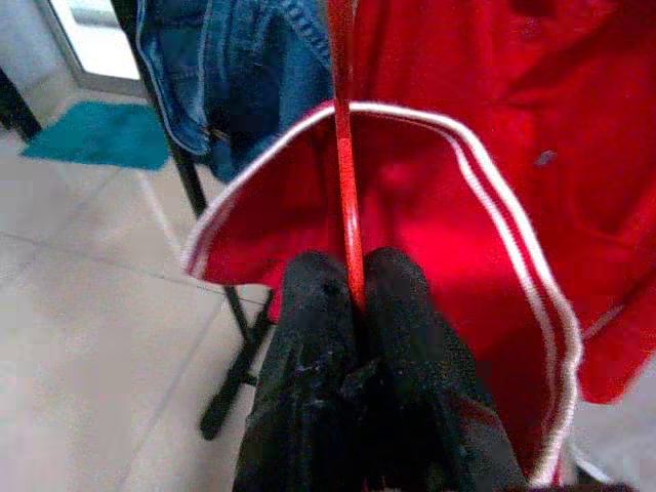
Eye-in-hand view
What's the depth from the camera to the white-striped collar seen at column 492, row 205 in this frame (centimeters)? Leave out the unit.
11.5

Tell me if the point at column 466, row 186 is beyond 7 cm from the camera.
Yes

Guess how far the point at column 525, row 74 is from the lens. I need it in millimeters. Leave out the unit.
256

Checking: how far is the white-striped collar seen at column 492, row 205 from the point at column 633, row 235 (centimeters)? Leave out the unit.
19.2

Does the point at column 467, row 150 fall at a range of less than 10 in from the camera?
Yes

